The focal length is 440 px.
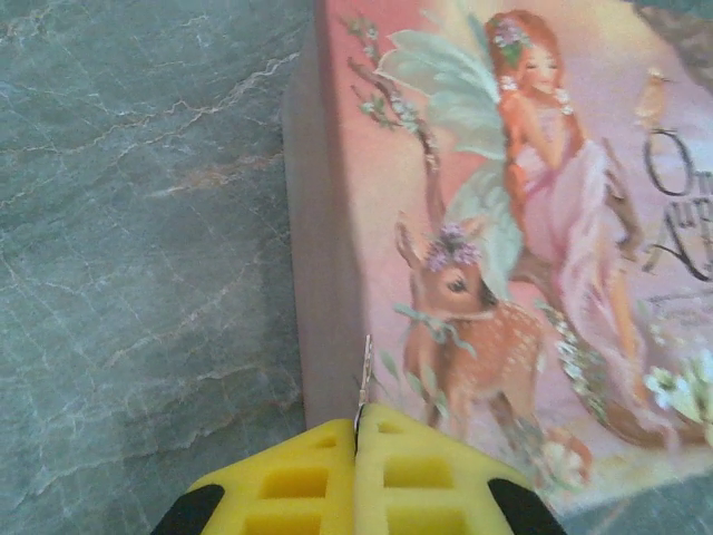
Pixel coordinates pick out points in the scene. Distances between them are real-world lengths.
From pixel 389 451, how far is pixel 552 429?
7.6 cm

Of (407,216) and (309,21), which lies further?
(309,21)

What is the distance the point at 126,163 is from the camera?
182 millimetres

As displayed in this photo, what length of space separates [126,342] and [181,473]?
55 millimetres

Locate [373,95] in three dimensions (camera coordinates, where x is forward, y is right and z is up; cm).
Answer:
(12.6, 0.7, 5.0)

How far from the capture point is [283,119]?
0.202m

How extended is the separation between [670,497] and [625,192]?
7.79 inches

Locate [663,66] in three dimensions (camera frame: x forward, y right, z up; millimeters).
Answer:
(176, 127, 82)

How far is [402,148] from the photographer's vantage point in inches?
4.97

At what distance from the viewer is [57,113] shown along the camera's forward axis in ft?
0.579

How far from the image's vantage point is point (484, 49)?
14.4cm

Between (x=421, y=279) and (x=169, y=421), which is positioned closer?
(x=421, y=279)

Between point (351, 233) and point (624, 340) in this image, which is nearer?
point (351, 233)

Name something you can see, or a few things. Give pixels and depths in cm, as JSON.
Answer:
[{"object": "key", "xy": [364, 376], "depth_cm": 11.2}]

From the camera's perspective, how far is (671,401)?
145mm

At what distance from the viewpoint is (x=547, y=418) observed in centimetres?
12.6

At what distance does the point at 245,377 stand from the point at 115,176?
0.099 m

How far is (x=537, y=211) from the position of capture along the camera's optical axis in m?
0.139
